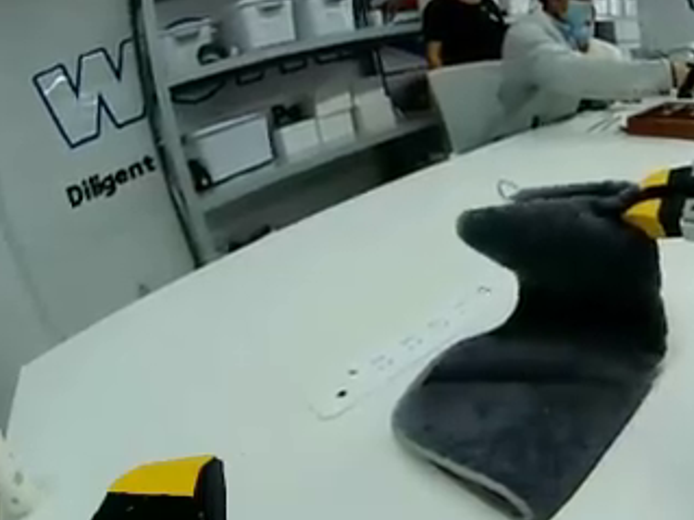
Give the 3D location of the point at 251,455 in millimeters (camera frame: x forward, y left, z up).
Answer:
(411, 102, -183)

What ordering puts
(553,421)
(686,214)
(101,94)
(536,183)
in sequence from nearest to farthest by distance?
1. (686,214)
2. (553,421)
3. (536,183)
4. (101,94)

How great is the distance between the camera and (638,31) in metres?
3.801

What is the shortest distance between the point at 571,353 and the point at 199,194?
6.716 ft

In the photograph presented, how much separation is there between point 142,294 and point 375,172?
5.591ft

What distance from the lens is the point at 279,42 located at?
196.2cm

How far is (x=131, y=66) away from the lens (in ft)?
7.110

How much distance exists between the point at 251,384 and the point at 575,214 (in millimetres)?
398

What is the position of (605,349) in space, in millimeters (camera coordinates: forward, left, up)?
(346, -220, -79)

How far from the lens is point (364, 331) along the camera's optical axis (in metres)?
0.555

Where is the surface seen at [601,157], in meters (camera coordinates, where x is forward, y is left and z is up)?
(0.945, -0.589, 0.249)

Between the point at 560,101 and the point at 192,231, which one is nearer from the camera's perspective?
the point at 560,101

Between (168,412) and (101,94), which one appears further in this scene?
(101,94)

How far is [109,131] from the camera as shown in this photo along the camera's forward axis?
219.2 centimetres

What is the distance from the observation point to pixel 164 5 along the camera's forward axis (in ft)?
7.054

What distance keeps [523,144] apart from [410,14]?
7.272 feet

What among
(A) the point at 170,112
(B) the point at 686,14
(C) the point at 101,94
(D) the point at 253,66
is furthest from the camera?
(B) the point at 686,14

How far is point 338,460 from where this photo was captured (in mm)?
375

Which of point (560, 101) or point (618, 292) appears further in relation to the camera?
point (560, 101)

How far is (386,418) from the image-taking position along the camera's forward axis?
40.6 centimetres

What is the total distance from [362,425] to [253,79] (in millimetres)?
2542

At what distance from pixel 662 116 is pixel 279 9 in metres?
1.678

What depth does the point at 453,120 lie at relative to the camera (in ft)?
5.556
